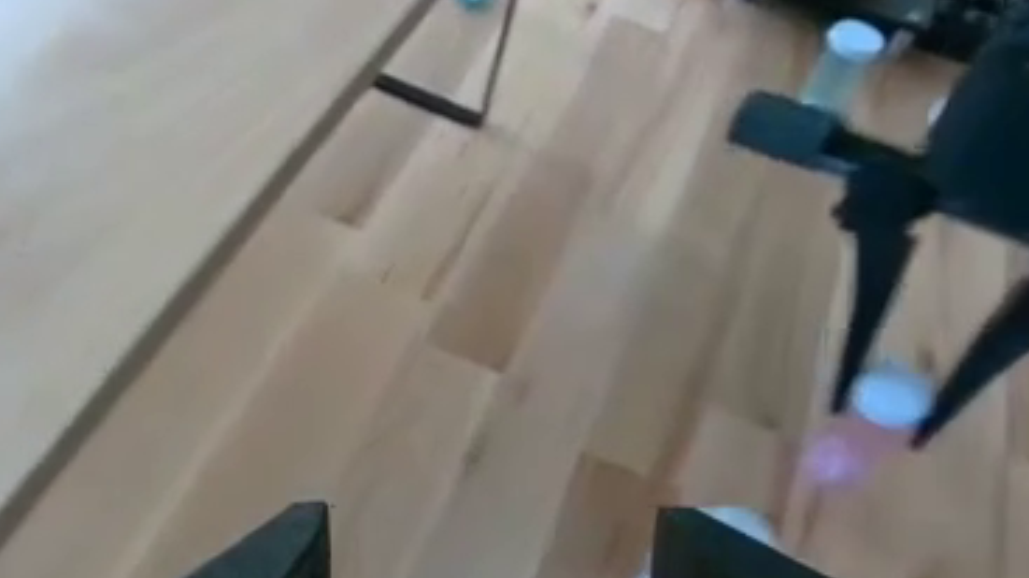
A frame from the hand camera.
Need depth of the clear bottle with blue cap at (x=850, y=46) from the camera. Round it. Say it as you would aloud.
Forty-seven centimetres.
